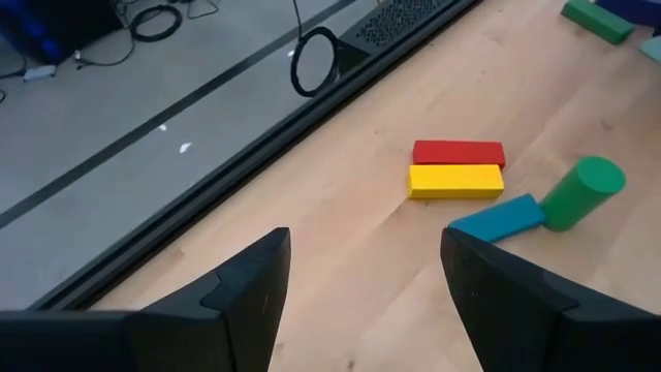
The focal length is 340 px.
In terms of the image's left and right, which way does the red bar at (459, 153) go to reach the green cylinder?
right
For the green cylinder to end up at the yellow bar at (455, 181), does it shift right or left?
left
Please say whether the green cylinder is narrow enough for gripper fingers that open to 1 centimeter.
Nope
